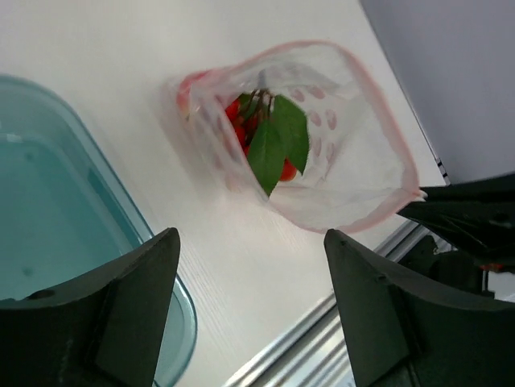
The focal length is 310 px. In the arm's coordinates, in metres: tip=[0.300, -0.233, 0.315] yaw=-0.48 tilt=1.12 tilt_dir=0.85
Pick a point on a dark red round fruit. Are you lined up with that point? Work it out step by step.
Dark red round fruit: at (288, 173)
Going straight down, the gripper lands at: (154, 250)
Gap right in the picture ≈ 0.116 m
Gap up in the picture ≈ 0.084 m
Picture right, in the arm's axes = (cos(yaw), sin(yaw)) = (cos(-0.48), sin(-0.48)) = (0.887, -0.462)
Picture up, in the arm's axes = (-sin(yaw), cos(yaw)) = (0.462, 0.887)
Move = gap right × picture right + gap up × picture up = 0.116 × (0.887, -0.462) + 0.084 × (0.462, 0.887) = (0.142, 0.021) m
Target = tip + move = (0.300, -0.233) + (0.142, 0.021) = (0.442, -0.212) m
Length of the move = √(0.142² + 0.021²) = 0.144 m
Lined up (within 0.02 m)? 0.144 ≥ 0.02, so no
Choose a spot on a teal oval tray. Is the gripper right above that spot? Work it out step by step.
Teal oval tray: at (65, 203)
Going straight down, the gripper lands at: (154, 250)
Gap right in the picture ≈ -0.109 m
Gap up in the picture ≈ 0.054 m
Picture right, in the arm's axes = (cos(yaw), sin(yaw)) = (cos(-0.48), sin(-0.48)) = (0.887, -0.462)
Picture up, in the arm's axes = (-sin(yaw), cos(yaw)) = (0.462, 0.887)
Move = gap right × picture right + gap up × picture up = -0.109 × (0.887, -0.462) + 0.054 × (0.462, 0.887) = (-0.072, 0.098) m
Target = tip + move = (0.300, -0.233) + (-0.072, 0.098) = (0.228, -0.135) m
Length of the move = √((-0.072)² + 0.098²) = 0.122 m
Lined up (within 0.02 m)? 0.122 ≥ 0.02, so no
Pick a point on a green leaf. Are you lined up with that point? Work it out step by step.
Green leaf: at (288, 117)
Going straight down, the gripper lands at: (154, 250)
Gap right in the picture ≈ 0.102 m
Gap up in the picture ≈ 0.139 m
Picture right, in the arm's axes = (cos(yaw), sin(yaw)) = (cos(-0.48), sin(-0.48)) = (0.887, -0.462)
Picture up, in the arm's axes = (-sin(yaw), cos(yaw)) = (0.462, 0.887)
Move = gap right × picture right + gap up × picture up = 0.102 × (0.887, -0.462) + 0.139 × (0.462, 0.887) = (0.155, 0.076) m
Target = tip + move = (0.300, -0.233) + (0.155, 0.076) = (0.455, -0.157) m
Length of the move = √(0.155² + 0.076²) = 0.173 m
Lined up (within 0.02 m)? 0.173 ≥ 0.02, so no
